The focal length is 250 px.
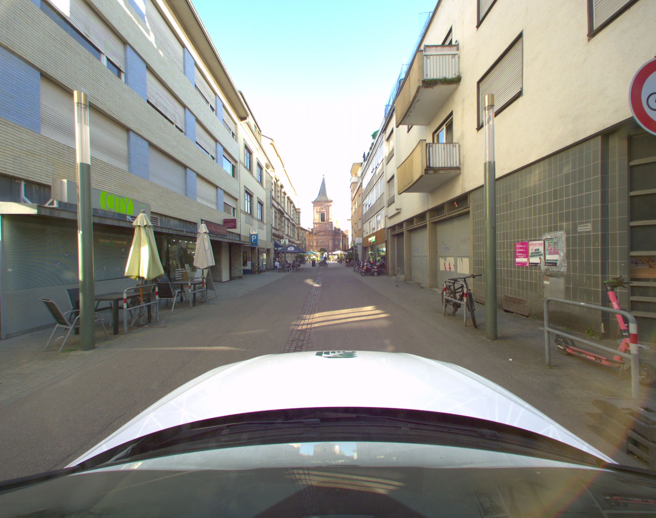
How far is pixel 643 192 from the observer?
160 inches

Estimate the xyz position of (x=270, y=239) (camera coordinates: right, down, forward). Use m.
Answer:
(-7.03, -2.06, 27.84)

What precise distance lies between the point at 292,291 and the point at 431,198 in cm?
766

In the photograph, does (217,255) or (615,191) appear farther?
(217,255)

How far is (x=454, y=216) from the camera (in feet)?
32.8

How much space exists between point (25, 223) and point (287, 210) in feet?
125

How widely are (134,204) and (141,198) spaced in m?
1.57

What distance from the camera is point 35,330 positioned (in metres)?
5.31

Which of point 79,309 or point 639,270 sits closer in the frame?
point 639,270

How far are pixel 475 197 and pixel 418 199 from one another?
4760 millimetres

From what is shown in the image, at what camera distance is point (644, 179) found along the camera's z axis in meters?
4.14

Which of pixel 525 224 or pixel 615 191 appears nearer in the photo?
pixel 615 191

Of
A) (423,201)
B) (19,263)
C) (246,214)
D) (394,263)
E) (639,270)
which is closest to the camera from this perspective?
(639,270)

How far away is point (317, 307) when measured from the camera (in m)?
7.84

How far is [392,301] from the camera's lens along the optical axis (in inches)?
334

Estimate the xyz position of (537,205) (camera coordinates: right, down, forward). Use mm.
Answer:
(4722, -1183, 5660)

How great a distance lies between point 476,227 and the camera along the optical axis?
7958 mm

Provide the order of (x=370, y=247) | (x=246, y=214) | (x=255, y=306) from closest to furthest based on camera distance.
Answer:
(x=255, y=306)
(x=246, y=214)
(x=370, y=247)

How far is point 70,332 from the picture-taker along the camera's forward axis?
525 centimetres

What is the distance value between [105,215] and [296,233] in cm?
4986

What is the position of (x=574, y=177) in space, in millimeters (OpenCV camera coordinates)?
(4730, -1540, 4797)

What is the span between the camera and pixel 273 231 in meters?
31.1

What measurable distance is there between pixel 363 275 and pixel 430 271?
8361 mm
